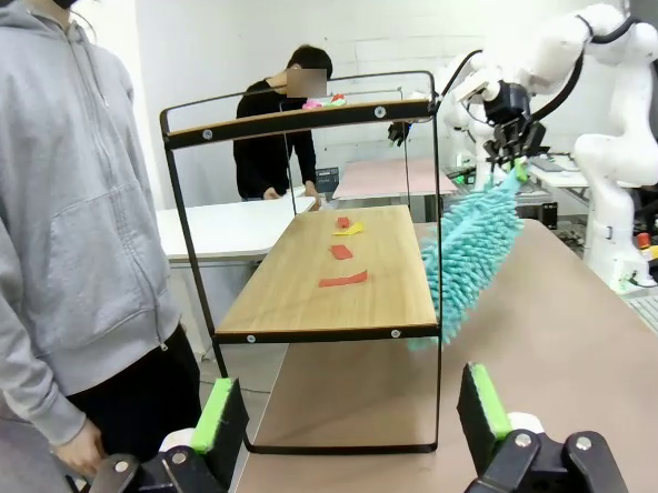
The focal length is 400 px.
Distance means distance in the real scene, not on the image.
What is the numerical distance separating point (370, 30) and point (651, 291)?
2950 millimetres

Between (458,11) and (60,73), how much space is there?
3.307m

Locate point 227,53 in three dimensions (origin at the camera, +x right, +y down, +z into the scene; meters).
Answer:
(-0.756, -1.460, 2.729)

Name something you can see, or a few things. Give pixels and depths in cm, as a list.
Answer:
- white wall (220, 43): 258.6 cm

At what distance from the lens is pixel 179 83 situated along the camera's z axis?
202.2cm

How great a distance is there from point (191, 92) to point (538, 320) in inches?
87.68

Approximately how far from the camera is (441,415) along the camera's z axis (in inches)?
16.61

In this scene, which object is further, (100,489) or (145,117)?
(145,117)

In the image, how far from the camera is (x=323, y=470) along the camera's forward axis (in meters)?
0.369

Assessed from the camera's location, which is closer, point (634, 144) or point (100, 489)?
point (100, 489)

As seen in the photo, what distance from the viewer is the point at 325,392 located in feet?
1.605

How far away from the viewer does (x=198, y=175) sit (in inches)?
87.02

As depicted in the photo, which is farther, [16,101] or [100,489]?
[16,101]

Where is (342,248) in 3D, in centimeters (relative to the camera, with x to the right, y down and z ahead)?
(1.8, 0.2, 51.7)

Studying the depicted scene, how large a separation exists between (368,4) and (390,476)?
3420 millimetres

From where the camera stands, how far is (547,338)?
0.524 metres

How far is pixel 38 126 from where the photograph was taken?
371 mm

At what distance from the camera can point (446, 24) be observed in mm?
2902
